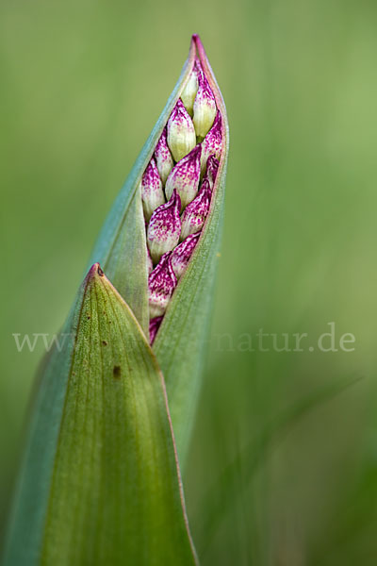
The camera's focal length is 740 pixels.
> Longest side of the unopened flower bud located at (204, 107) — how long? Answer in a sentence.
The length of the unopened flower bud located at (204, 107) is about 0.01 m.
